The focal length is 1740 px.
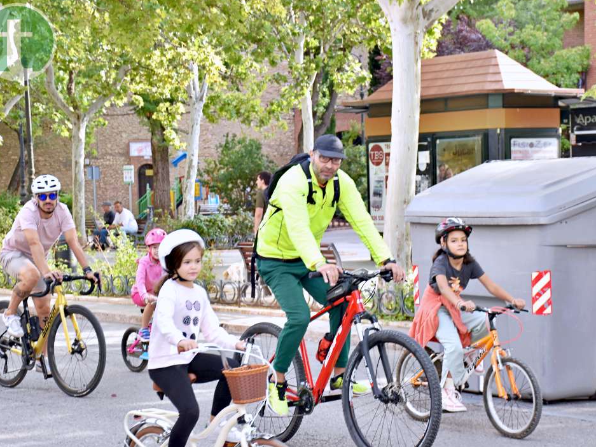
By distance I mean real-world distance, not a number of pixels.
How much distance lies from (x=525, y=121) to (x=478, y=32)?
42.5m

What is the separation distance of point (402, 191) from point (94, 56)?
85.2ft

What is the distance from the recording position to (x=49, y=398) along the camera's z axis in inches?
544

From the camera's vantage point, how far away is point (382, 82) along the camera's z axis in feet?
257

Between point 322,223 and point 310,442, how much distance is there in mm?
1451

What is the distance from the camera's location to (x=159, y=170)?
62413 millimetres

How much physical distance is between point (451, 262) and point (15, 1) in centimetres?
1734

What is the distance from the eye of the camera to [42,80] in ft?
183

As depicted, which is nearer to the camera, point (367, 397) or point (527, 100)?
point (367, 397)

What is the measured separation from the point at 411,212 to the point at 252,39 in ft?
87.6

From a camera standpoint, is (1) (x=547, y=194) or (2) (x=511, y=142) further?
(2) (x=511, y=142)

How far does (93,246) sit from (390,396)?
3617 centimetres

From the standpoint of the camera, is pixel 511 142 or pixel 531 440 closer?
pixel 531 440

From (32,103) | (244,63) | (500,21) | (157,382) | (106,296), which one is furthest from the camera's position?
(500,21)

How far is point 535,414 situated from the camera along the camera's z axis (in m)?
10.8

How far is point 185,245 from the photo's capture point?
26.5 ft

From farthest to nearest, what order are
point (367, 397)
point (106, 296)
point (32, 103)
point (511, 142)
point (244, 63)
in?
point (32, 103) → point (244, 63) → point (511, 142) → point (106, 296) → point (367, 397)

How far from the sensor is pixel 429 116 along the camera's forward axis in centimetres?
3312

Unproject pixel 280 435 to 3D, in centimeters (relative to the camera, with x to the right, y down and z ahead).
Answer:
(-11, 130, 1067)

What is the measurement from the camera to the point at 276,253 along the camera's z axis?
34.4ft

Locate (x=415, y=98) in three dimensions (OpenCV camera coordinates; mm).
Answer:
(1511, -1618, 22443)

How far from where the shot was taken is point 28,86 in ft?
144

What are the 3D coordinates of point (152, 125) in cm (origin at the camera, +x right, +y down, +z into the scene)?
(-504, -340, 6054)
